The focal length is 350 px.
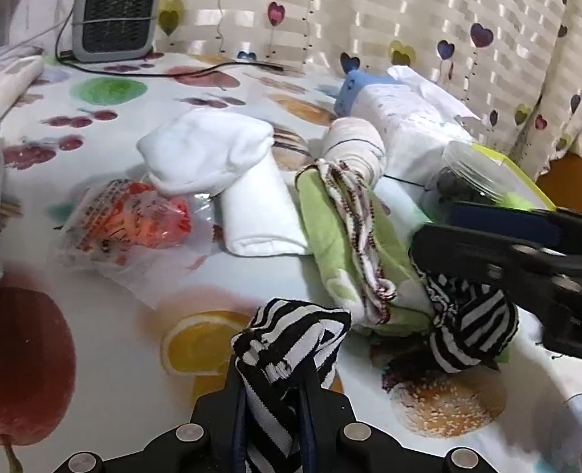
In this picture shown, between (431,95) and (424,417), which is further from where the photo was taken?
(431,95)

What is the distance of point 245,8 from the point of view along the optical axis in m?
0.542

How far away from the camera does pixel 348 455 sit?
6.9 centimetres

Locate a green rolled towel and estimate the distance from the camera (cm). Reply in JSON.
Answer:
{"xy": [338, 239], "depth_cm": 17.3}

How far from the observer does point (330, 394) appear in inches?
3.59

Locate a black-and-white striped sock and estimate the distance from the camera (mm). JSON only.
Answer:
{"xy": [292, 336], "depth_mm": 103}

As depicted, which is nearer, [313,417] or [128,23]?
[313,417]

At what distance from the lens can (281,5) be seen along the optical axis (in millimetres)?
572

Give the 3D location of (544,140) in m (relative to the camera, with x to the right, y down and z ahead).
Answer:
(0.785, -0.317, 0.853)

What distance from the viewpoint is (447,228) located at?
12.5 centimetres

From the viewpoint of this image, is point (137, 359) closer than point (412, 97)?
Yes

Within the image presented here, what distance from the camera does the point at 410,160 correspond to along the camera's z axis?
0.970 feet

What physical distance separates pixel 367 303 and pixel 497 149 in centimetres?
105.3

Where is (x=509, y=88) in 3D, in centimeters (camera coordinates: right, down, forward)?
(62.2, -43.5, 79.5)

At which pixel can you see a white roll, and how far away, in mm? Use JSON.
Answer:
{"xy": [264, 210], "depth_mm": 190}

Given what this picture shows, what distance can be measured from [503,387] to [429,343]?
6.8 cm

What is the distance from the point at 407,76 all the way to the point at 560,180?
932 mm

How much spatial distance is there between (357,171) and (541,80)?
3.280 feet

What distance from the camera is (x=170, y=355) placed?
13.2 centimetres

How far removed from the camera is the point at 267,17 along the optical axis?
57.0 cm
